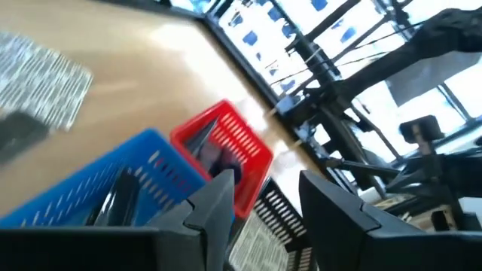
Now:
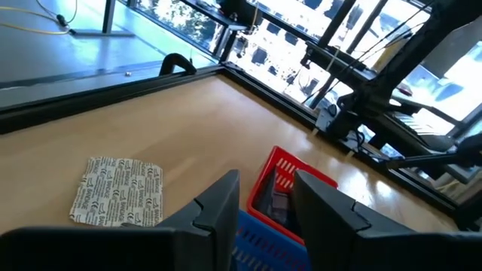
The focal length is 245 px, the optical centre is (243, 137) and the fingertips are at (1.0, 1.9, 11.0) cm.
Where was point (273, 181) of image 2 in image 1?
[209, 130]
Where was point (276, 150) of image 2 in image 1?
[223, 105]
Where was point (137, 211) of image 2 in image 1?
[43, 106]
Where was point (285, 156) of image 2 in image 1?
[232, 114]
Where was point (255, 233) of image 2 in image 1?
[174, 168]
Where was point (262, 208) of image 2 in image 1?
[188, 149]
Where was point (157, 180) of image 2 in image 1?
[81, 86]
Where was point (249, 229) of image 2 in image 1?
[169, 163]
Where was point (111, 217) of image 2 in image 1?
[6, 99]
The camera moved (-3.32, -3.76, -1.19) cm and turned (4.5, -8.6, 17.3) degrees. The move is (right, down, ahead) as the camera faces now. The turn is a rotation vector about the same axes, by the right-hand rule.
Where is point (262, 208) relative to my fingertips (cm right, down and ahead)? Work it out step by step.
Same point in image 1: (188, 149)
Lens distortion: small
Without the rotation = (188, 149) rotated by (-4.5, 8.6, -17.3) degrees = (234, 178)
Parallax in y = 178 - 208 = -30 px
Pixels from centre = 178 - 137 = 41 px
Depth = (focal length · move down - pixels from centre · move ahead) / parallax = (245 · (-3.76) - 41 · (-1.19)) / (-30) = (-921.2 - (-48.79)) / (-30) = -872.41 / (-30) = 29.1 cm
Right of the camera = (x - centre x) · depth / focal length = (262 - 243) · 29.1 / 245 = 2.3 cm
Down from the camera = (y - centre y) · depth / focal length = (208 - 137) · 29.1 / 245 = 8.4 cm
From the fingertips = (right, down, depth) - fingertips = (2.3, 8.4, 29.1) - (1.0, 1.9, 11.0) = (1.3, 6.5, 18.1) cm
If I closed now, would that point be between the fingertips? no
